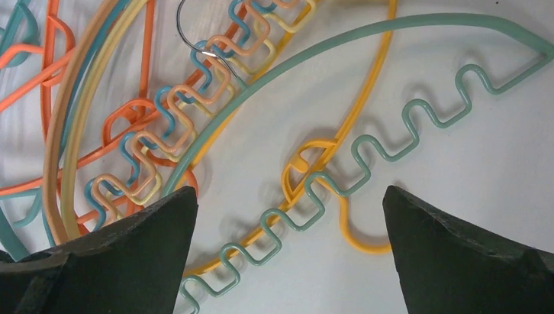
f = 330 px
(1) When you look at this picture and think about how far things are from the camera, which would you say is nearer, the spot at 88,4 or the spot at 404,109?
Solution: the spot at 404,109
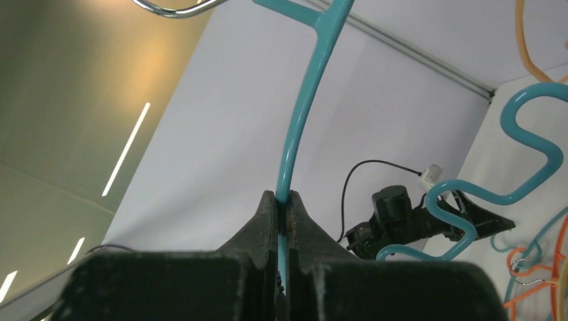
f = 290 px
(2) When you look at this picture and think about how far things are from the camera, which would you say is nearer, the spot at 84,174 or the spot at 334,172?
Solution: the spot at 334,172
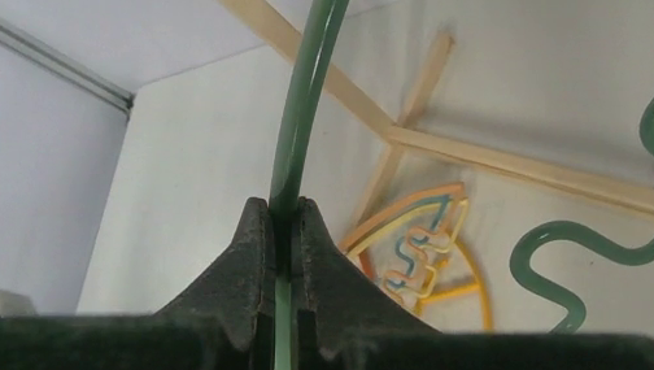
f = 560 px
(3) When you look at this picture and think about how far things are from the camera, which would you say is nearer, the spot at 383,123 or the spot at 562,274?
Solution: the spot at 562,274
